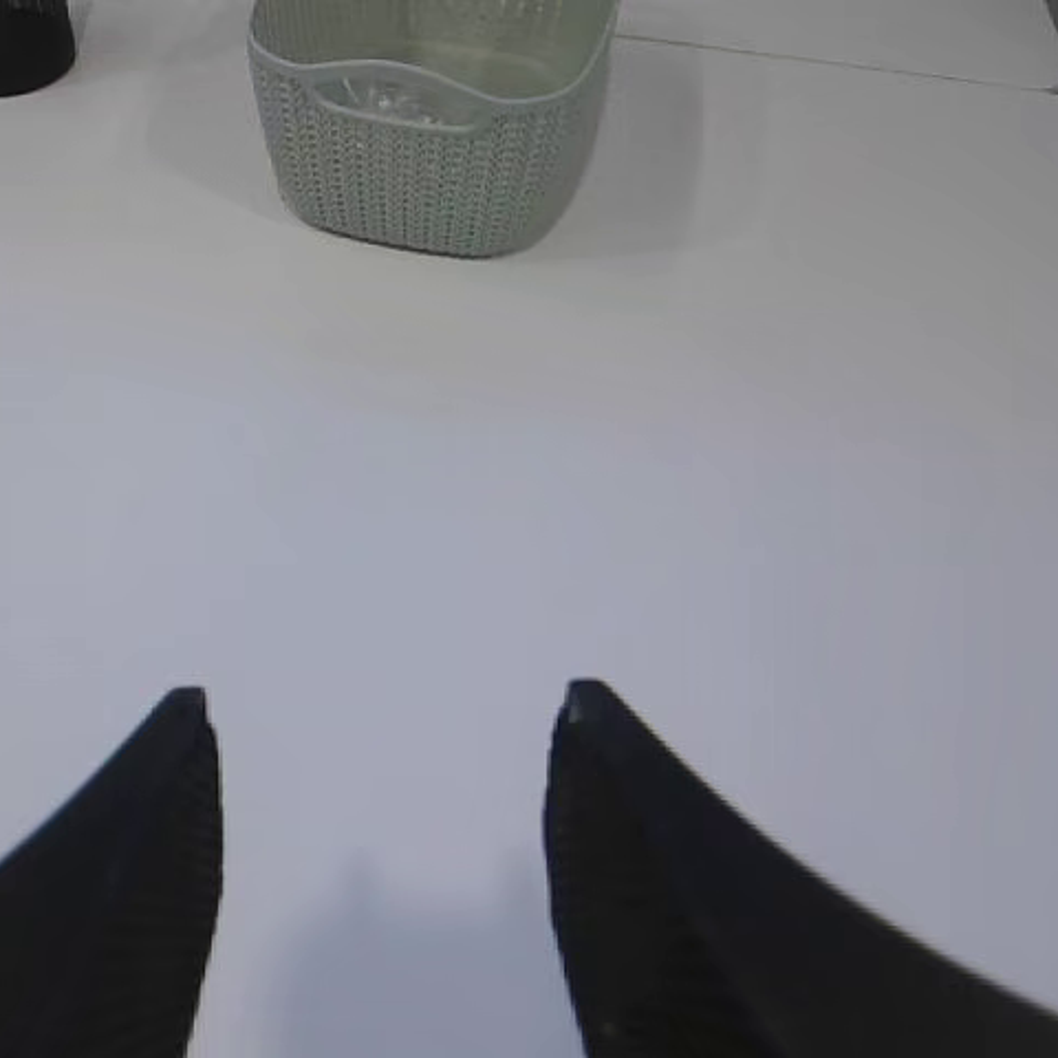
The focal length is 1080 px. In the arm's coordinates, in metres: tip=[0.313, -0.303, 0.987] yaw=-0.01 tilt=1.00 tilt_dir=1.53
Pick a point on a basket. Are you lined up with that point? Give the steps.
Basket: pixel (426, 122)
Where the gripper would land if lowered vertically: (326, 1003)
Offset right in the image: about 0.035 m
Offset up in the image: about 0.319 m
Image right, in the arm's axes = (cos(yaw), sin(yaw)) = (cos(-0.01), sin(-0.01)) = (1.000, -0.010)
Image up, in the arm's axes = (-sin(yaw), cos(yaw)) = (0.010, 1.000)
Move = offset right * image right + offset up * image up = 0.035 * (1.000, -0.010) + 0.319 * (0.010, 1.000) = (0.038, 0.319) m
Target = tip + move = (0.313, -0.303) + (0.038, 0.319) = (0.351, 0.016) m
Distance to move = sqrt(0.038^2 + 0.319^2) = 0.321 m
Lined up (within 0.02 m)? 0.321 >= 0.02, so no
